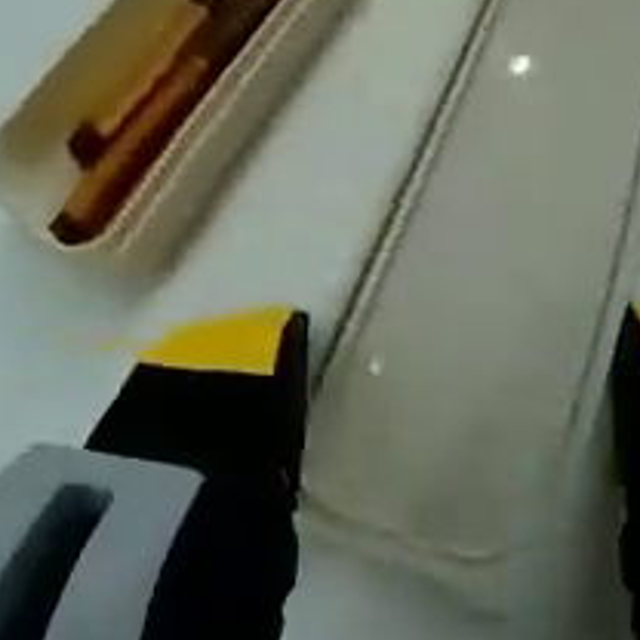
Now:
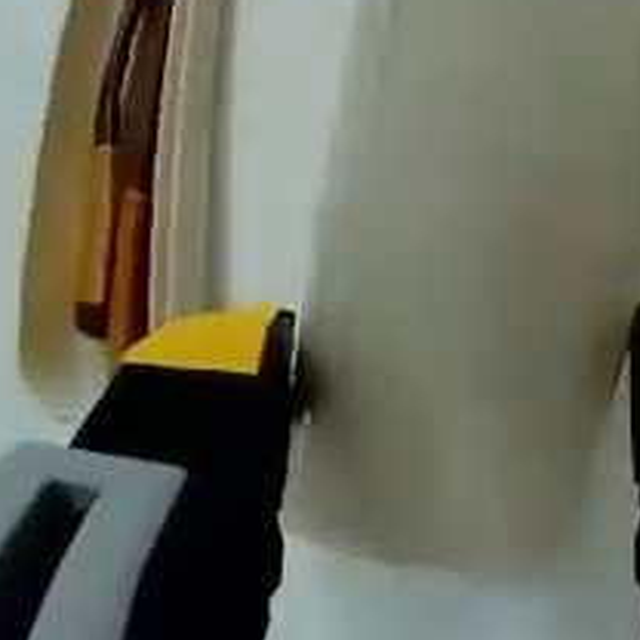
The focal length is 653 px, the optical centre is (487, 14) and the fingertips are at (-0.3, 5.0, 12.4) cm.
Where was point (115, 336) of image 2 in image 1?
[102, 172]
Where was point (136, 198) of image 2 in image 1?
[202, 67]
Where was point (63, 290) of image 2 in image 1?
[76, 106]
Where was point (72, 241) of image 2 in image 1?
[113, 71]
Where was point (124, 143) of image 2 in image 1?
[220, 16]
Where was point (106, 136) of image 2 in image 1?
out of view
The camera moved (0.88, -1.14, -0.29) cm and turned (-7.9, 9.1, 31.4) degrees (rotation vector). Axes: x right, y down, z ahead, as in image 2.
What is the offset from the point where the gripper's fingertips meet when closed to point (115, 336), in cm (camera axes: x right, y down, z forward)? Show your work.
Same point in image 1: (102, 172)
Lens distortion: too large to triangulate
Depth ≈ 13.0 cm
Right of the camera ≈ -9.4 cm
Down from the camera ≈ 8.1 cm
From the fingertips = (right, down, depth) − fingertips = (-9.4, 8.1, 13.0) − (-0.3, 5.0, 12.4) = (-9.1, 3.1, 0.6) cm
Between the fingers? no
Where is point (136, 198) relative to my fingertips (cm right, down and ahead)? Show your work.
Same point in image 1: (202, 67)
Lens distortion: too large to triangulate
Depth ≈ 15.0 cm
Right of the camera ≈ -9.3 cm
Down from the camera ≈ 4.9 cm
From the fingertips = (right, down, depth) − fingertips = (-9.3, 4.9, 15.0) − (-0.3, 5.0, 12.4) = (-9.0, -0.1, 2.6) cm
Between the fingers? no
